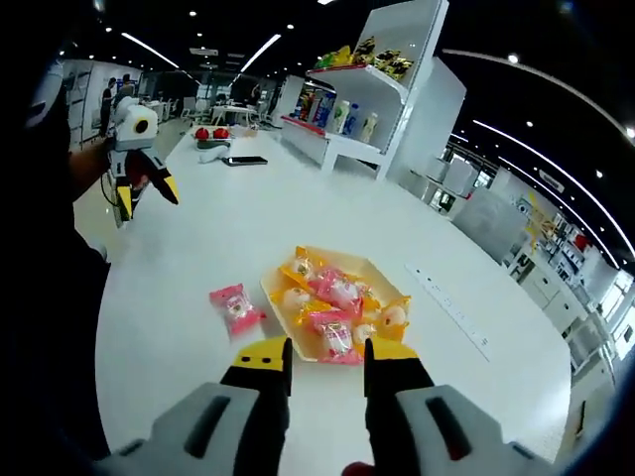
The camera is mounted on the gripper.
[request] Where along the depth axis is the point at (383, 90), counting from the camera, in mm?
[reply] The estimated depth of the point at (383, 90) from the camera is 868 millimetres.
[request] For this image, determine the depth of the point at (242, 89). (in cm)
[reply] The point at (242, 89) lies at roughly 501.4 centimetres from the camera.
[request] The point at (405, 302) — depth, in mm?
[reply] The z-distance from the camera to the point at (405, 302) is 278 millimetres.
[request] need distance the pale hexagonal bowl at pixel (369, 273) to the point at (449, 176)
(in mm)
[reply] The actual distance between the pale hexagonal bowl at pixel (369, 273) and the point at (449, 176) is close to 2346 millimetres.
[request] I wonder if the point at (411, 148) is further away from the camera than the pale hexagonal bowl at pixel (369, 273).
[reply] yes
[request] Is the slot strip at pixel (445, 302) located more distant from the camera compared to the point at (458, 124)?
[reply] no
